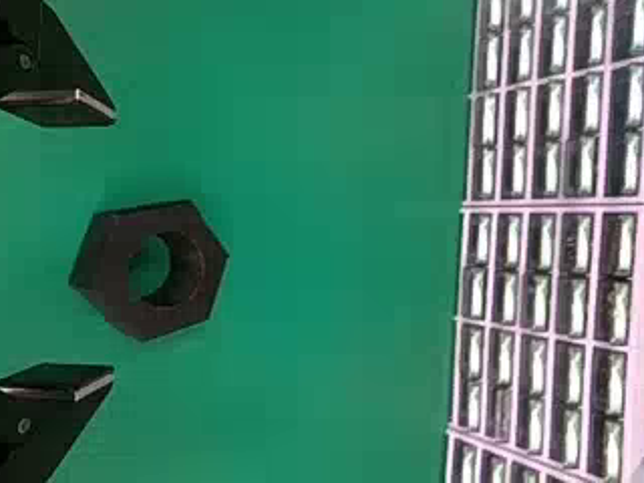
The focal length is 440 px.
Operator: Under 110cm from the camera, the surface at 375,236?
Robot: yes
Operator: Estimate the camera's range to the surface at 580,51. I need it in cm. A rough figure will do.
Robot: roughly 55cm
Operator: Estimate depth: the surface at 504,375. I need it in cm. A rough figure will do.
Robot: roughly 59cm
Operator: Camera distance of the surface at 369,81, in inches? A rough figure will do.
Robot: roughly 19in
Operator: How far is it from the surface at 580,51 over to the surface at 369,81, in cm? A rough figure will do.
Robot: roughly 28cm
